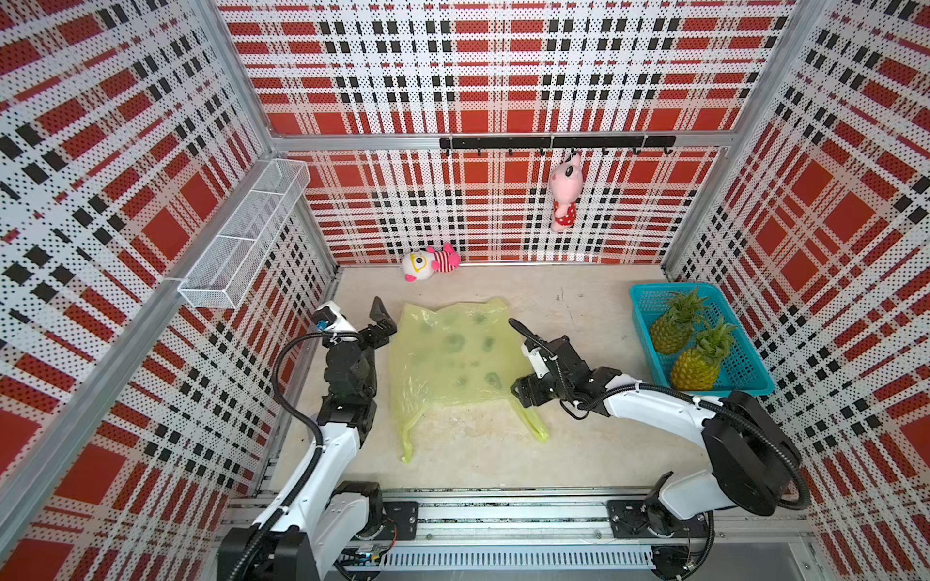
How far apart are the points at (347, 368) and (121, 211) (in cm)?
42.6
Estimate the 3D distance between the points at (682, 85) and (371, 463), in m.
1.152
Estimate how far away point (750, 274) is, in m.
0.908
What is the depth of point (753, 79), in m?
0.823
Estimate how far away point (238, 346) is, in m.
0.814
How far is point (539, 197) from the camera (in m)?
1.092
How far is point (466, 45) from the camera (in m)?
0.764
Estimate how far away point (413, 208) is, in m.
1.115
